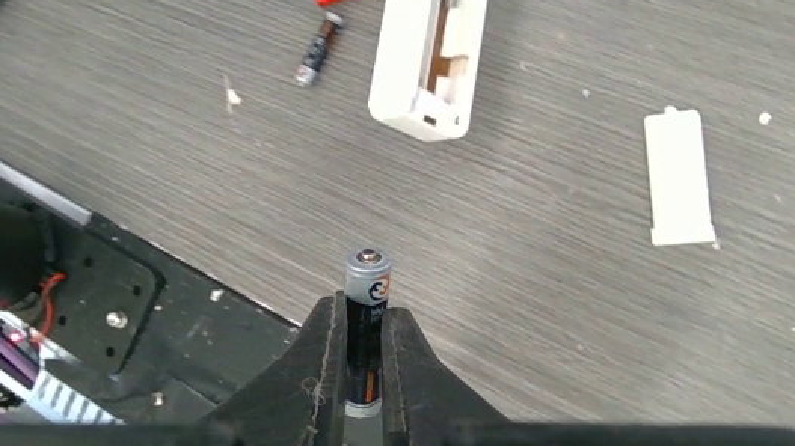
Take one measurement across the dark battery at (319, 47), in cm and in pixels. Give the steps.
Actual span ≈ 4.3 cm
Edge pixels: (300, 85), (336, 15)
Span in pixels = √((336 - 300)² + (85 - 15)²) = 79 px
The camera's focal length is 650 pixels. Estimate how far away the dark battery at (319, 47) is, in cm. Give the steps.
Distance from the camera = focal length · actual span / span in pixels = 650 · 4.3 / 79 = 35.4 cm
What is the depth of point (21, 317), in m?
0.403
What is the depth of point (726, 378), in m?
0.294
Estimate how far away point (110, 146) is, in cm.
40.6
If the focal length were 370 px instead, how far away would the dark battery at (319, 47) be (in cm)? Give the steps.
Distance from the camera = focal length · actual span / span in pixels = 370 · 4.3 / 79 = 20.1 cm
